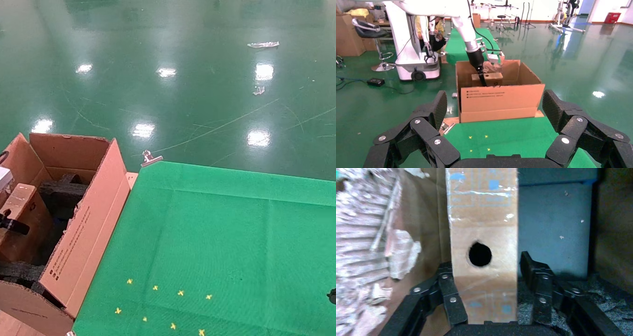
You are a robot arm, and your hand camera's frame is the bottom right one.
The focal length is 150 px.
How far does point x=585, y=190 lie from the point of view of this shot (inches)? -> About 9.3 in
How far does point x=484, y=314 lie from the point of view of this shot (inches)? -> About 4.8 in
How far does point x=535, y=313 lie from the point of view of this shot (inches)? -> About 3.3 in
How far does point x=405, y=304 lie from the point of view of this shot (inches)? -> About 3.6 in
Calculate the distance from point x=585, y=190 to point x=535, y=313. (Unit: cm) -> About 23.8 cm
